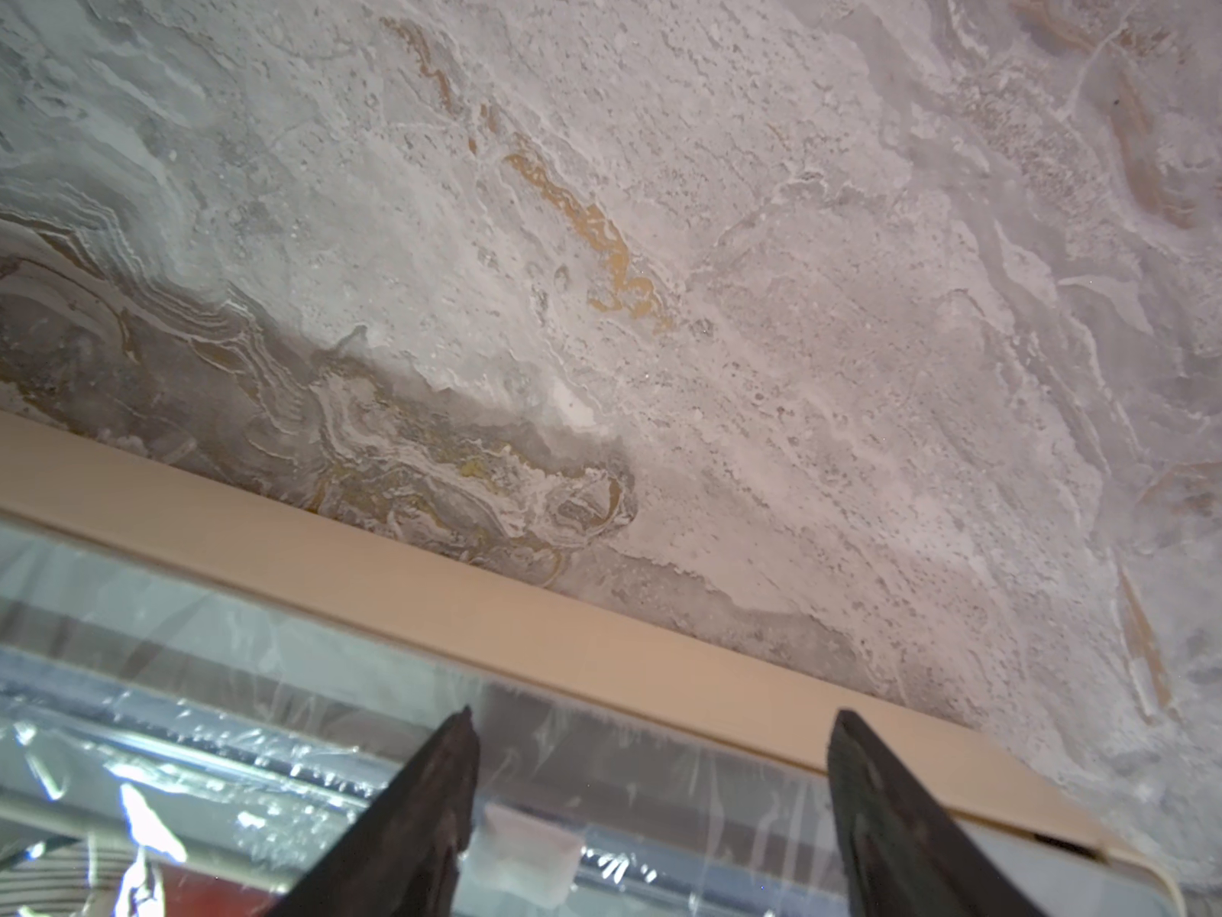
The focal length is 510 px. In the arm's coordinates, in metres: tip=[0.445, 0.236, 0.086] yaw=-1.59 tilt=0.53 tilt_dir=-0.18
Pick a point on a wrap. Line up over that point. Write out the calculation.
Wrap: pixel (230, 754)
Going straight down, the gripper lands at: (646, 724)
Gap right in the image ≈ -0.078 m
Gap up in the image ≈ -0.002 m
Image right, in the arm's axes = (cos(yaw), sin(yaw)) = (cos(-1.59), sin(-1.59)) = (-0.019, -1.000)
Image up, in the arm's axes = (-sin(yaw), cos(yaw)) = (1.000, -0.019)
Move = gap right * image right + gap up * image up = -0.078 * (-0.019, -1.000) + (-0.002) * (1.000, -0.019) = (-0.001, 0.078) m
Goal = tip + move = (0.445, 0.236) + (-0.001, 0.078) = (0.444, 0.314) m
Distance to move = sqrt((-0.001)^2 + 0.078^2) = 0.078 m
Lined up to begin with (within 0.02 m)? 0.078 >= 0.02, so no
